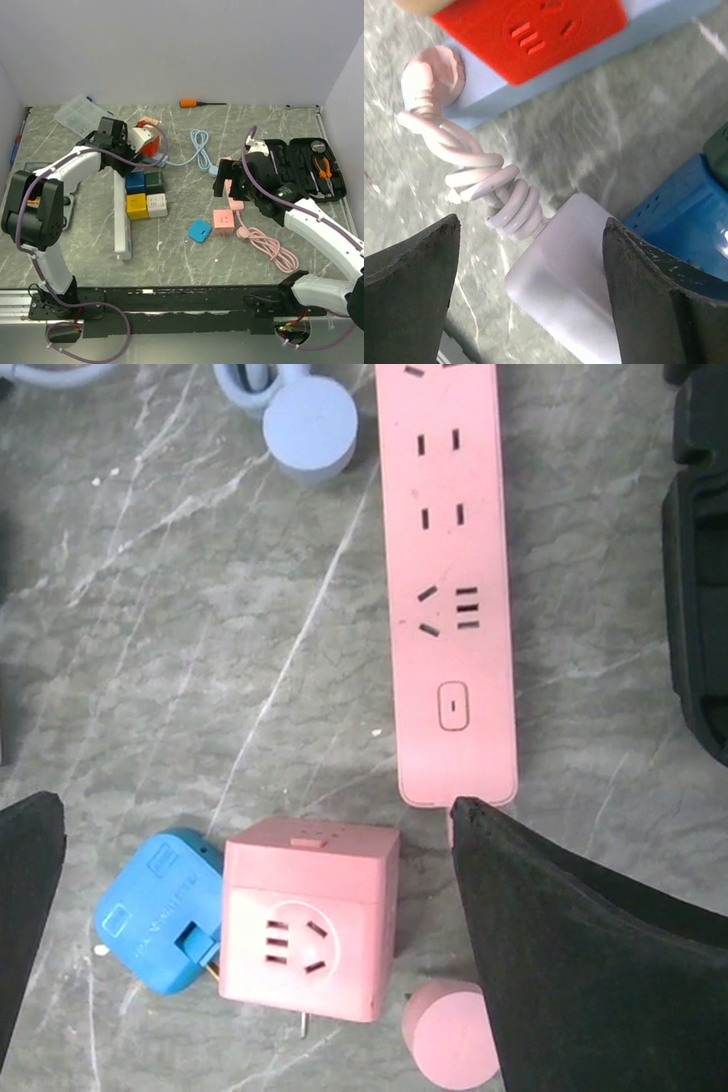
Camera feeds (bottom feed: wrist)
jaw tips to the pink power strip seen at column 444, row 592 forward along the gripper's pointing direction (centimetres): 11.5
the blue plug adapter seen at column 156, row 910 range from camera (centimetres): 29.4
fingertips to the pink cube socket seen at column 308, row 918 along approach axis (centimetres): 1.5
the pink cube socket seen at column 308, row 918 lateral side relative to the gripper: right
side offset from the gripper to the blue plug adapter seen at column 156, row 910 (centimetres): left by 5.0
